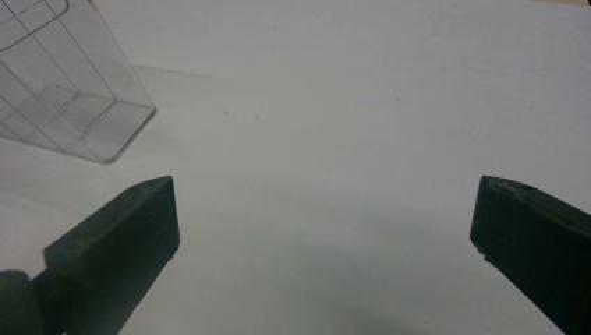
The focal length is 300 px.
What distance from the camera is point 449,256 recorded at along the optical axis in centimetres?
14.8

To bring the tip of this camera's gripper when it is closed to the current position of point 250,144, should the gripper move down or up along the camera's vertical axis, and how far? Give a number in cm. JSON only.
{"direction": "up", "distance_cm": 2.2}

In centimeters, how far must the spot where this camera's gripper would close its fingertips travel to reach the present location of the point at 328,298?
6.3

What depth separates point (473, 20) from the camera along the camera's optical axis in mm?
270

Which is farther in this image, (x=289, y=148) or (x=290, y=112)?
(x=290, y=112)

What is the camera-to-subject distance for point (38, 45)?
0.492 ft

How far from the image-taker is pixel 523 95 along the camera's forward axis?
0.683ft

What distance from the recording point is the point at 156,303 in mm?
148

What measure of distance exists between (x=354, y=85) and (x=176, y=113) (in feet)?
0.456

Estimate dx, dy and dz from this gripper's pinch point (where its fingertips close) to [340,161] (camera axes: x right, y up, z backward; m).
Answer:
(0.020, 0.010, -0.078)

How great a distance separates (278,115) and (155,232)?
6.14 inches

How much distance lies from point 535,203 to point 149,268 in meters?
0.094

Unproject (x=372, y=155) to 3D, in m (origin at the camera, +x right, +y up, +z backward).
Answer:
(0.049, 0.007, -0.190)

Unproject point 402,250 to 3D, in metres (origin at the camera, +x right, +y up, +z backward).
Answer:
(0.054, -0.042, -0.153)

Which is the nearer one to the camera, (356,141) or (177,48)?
(356,141)

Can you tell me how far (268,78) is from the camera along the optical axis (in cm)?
24.8

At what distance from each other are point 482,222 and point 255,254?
0.358 ft

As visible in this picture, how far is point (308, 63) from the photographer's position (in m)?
0.255

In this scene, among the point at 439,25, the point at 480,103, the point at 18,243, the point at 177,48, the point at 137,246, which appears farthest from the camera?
the point at 177,48

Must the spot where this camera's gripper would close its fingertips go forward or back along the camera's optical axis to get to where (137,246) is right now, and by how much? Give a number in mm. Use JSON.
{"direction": "back", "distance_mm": 43}

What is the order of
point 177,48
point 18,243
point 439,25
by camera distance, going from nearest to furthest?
point 18,243, point 439,25, point 177,48

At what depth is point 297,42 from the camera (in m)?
0.276

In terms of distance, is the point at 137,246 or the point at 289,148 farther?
the point at 289,148

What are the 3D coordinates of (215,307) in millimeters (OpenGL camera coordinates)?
(-38, -67, -144)

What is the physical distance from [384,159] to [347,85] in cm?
7.5

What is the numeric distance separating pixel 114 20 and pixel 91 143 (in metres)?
0.229

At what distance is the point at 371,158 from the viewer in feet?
0.621
